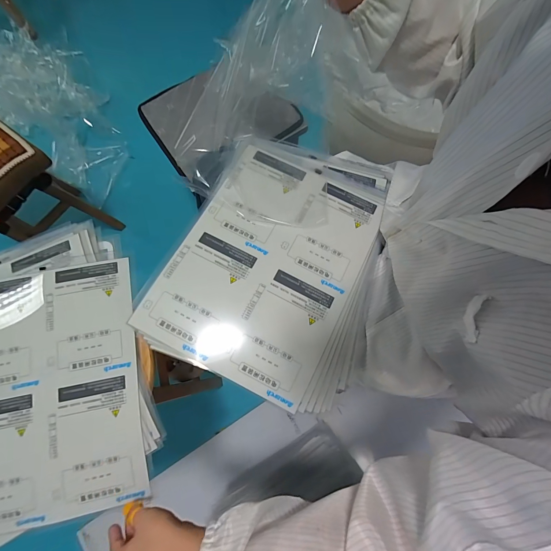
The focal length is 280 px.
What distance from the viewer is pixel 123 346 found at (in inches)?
17.57

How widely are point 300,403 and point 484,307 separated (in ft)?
0.855

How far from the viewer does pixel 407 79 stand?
398 mm

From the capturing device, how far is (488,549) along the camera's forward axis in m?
0.203

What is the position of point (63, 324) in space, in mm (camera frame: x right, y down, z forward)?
(-339, 78, 451)

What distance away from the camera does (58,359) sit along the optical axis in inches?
17.22

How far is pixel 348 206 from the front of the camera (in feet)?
1.609

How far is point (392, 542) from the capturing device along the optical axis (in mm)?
261

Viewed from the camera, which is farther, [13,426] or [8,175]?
[8,175]

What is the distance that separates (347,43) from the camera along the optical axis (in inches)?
16.46

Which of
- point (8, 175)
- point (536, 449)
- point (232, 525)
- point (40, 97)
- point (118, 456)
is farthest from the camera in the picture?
point (40, 97)

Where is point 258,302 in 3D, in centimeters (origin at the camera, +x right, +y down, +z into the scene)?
(-2.5, 4.2, 43.2)

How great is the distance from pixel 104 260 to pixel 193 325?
0.664 ft

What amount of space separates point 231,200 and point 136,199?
96.1 cm

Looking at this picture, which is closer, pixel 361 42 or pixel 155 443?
pixel 361 42

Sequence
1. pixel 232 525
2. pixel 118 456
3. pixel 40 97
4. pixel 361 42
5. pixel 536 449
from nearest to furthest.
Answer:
pixel 536 449
pixel 232 525
pixel 361 42
pixel 118 456
pixel 40 97

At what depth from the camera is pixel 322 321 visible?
432 mm

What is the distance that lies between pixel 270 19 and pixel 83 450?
63.0 centimetres

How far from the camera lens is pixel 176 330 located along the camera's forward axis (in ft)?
1.360

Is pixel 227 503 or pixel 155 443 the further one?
pixel 227 503

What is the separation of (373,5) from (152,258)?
112.2 centimetres

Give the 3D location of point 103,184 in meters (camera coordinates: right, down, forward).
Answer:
(-0.718, -0.381, 1.183)

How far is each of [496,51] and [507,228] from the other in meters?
0.180
